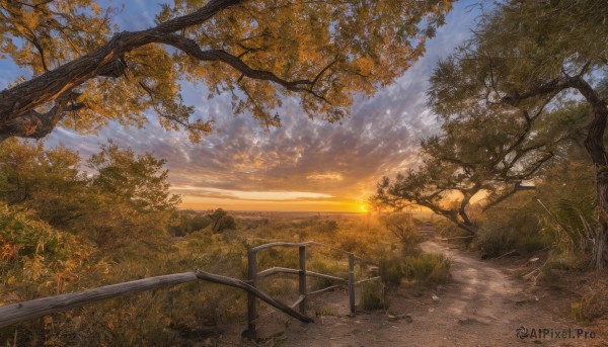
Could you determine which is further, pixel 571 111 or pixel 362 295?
pixel 571 111

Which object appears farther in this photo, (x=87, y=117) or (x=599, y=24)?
(x=87, y=117)

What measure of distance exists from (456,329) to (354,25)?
19.5 ft

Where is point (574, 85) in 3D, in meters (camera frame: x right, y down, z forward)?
(6.27, -2.05, 7.23)

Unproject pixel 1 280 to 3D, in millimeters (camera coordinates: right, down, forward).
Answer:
(-3586, 1274, 3689)

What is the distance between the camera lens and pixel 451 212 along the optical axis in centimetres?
1903

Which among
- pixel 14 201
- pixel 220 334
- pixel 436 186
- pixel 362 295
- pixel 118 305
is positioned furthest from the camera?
pixel 436 186

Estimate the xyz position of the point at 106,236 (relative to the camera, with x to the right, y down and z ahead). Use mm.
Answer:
(-6274, 2000, 9906)

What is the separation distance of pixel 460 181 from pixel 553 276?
393 inches

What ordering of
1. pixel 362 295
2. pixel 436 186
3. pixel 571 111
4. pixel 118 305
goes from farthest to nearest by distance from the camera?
pixel 436 186 → pixel 571 111 → pixel 362 295 → pixel 118 305

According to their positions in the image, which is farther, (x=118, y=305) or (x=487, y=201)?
(x=487, y=201)

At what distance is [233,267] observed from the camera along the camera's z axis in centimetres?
744

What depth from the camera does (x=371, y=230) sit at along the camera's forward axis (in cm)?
2577

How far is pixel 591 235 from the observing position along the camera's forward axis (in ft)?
25.3

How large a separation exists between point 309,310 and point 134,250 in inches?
280

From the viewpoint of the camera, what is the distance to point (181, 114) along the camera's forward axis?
7.91m

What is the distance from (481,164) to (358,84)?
922 cm

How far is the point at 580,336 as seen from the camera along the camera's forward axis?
4.48 meters

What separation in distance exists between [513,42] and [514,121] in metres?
7.49

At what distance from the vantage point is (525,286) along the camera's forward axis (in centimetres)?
809

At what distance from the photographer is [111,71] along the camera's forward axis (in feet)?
19.7

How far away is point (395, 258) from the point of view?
9641 mm

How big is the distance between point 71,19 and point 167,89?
2350mm
